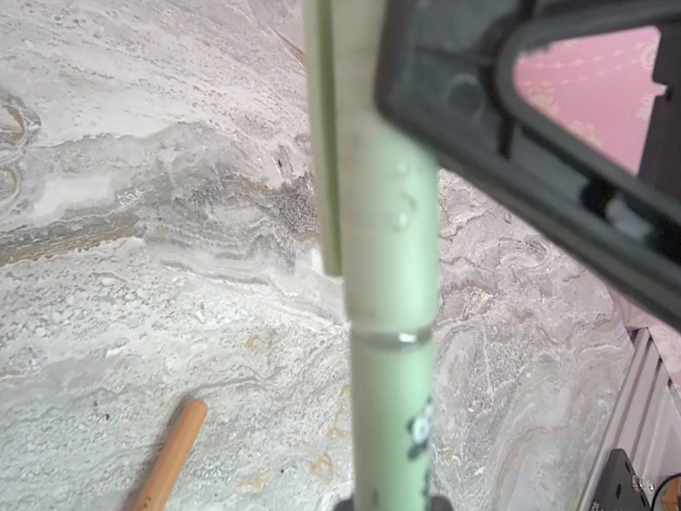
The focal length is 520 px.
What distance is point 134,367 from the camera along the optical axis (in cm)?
24.5

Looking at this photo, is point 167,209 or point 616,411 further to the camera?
point 616,411

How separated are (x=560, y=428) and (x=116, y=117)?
413 mm

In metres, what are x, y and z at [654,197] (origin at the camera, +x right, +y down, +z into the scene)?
(0.037, -0.006, 0.058)

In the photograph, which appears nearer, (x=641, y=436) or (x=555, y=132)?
(x=555, y=132)

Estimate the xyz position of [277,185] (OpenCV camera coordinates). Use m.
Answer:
(-0.037, -0.040, 0.323)

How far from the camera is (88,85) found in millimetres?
265

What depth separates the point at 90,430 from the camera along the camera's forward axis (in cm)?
22.8

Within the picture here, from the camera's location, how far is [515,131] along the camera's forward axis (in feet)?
0.189

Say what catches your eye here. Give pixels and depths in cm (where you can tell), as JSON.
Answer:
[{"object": "pale green pen", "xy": [386, 455], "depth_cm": 7.0}, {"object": "pale green cap", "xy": [370, 33]}]

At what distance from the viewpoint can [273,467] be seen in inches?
10.76

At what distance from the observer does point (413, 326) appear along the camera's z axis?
0.214 feet

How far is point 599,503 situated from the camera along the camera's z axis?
1.482 ft

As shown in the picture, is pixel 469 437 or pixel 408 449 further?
pixel 469 437

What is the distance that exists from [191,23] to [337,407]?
0.228 m

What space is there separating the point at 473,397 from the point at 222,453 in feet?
0.663

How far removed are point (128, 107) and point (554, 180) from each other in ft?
0.855

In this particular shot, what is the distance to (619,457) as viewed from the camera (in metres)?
0.492
